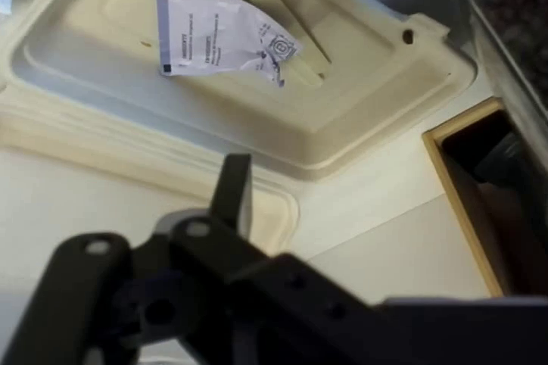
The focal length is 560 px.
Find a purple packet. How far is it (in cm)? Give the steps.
Location: (219, 34)
Edge pixels: (157, 31), (301, 45)
Size in the image = sqrt((301 - 157)^2 + (45 - 31)^2) = 145 px
Actual size: about 7.3 cm
Depth = focal length * actual size / size in the image = 560 * 7.3 / 145 = 28.2 cm
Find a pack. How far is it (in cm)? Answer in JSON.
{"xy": [101, 47], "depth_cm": 27.8}
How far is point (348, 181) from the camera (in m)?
0.458
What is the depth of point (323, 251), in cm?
56.3
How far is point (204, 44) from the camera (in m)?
0.280
